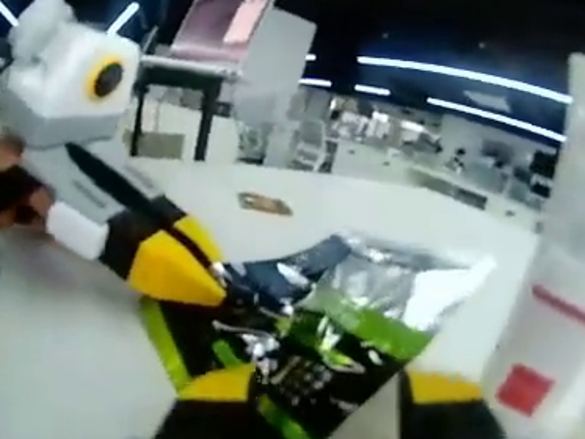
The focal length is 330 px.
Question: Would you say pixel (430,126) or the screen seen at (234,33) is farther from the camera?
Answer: pixel (430,126)

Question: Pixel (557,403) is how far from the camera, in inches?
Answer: 2.4 in

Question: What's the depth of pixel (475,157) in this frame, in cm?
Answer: 461.7 cm

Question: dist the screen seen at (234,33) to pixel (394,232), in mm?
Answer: 584 mm

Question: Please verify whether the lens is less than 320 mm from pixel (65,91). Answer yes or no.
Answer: yes

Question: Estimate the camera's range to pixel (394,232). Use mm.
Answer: 439 mm

